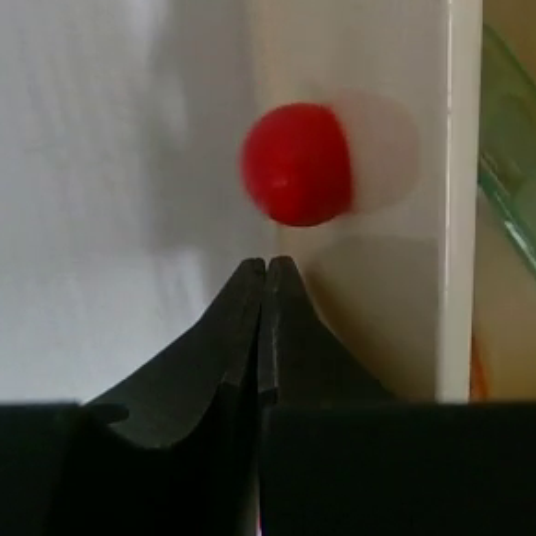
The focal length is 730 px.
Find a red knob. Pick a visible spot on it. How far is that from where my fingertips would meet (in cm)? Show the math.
Where the fingertips would meet: pixel (269, 272), depth ≈ 14.9 cm
Red knob: pixel (297, 168), depth ≈ 10.8 cm
Ahead = object depth - fingertip depth = 10.8 - 14.9 = -4.1 cm
Right of the fingertips ≈ 0.6 cm
Down from the fingertips ≈ -2.1 cm
Total distance = √(ahead² + right² + down²) = √((-4.1)² + 0.6² + (-2.1)²) = 4.6 cm
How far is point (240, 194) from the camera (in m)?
0.156
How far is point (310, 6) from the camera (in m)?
0.113
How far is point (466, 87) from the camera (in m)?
0.081
